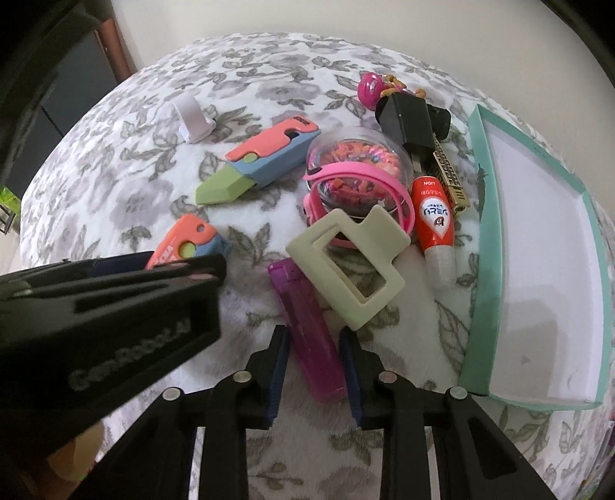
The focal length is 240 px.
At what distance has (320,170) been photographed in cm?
11.2

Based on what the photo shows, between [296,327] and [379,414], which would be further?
[296,327]

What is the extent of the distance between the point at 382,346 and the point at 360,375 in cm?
4.4

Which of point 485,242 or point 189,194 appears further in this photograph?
point 189,194

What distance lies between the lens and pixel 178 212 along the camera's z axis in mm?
151

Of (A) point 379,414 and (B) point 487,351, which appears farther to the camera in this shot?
(B) point 487,351

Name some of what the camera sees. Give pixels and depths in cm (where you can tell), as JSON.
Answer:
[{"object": "translucent purple lighter", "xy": [305, 332], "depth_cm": 11.6}, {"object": "dark cabinet", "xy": [57, 84]}]

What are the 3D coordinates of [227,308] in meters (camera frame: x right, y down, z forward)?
(-0.048, 0.022, 0.129)

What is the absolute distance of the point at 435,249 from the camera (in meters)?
0.125

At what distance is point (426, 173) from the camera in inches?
6.28

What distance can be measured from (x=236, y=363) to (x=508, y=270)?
196mm

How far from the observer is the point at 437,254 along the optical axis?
12.4 cm

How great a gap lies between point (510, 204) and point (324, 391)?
21.9cm

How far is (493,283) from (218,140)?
0.777 feet

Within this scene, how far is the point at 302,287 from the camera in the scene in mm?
122

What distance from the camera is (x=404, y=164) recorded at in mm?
131

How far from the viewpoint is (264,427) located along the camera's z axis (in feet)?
0.208

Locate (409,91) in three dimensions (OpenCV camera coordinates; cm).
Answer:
(9.8, -18.0, 17.2)
